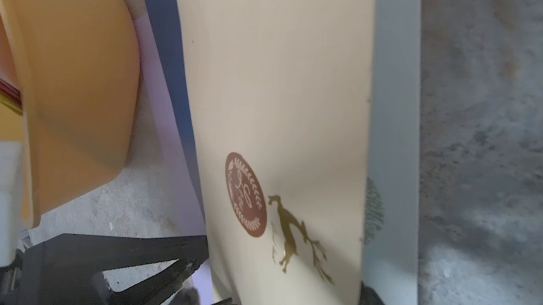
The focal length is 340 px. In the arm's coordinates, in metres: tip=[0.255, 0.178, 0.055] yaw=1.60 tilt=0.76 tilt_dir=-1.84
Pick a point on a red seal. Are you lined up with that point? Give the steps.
Red seal: pixel (247, 194)
Where the gripper would land, going straight down: (322, 258)
Gap right in the picture ≈ -0.045 m
Gap up in the picture ≈ 0.001 m
Picture right, in the arm's axes = (cos(yaw), sin(yaw)) = (cos(1.60), sin(1.60)) = (-0.029, 1.000)
Picture up, in the arm's axes = (-sin(yaw), cos(yaw)) = (-1.000, -0.029)
Move = gap right * picture right + gap up * picture up = -0.045 * (-0.029, 1.000) + 0.001 * (-1.000, -0.029) = (0.000, -0.045) m
New position = tip + move = (0.255, 0.178) + (0.000, -0.045) = (0.255, 0.133) m
Distance to move = sqrt(0.000^2 + (-0.045)^2) = 0.045 m
Lined up (within 0.02 m)? 0.045 >= 0.02, so no
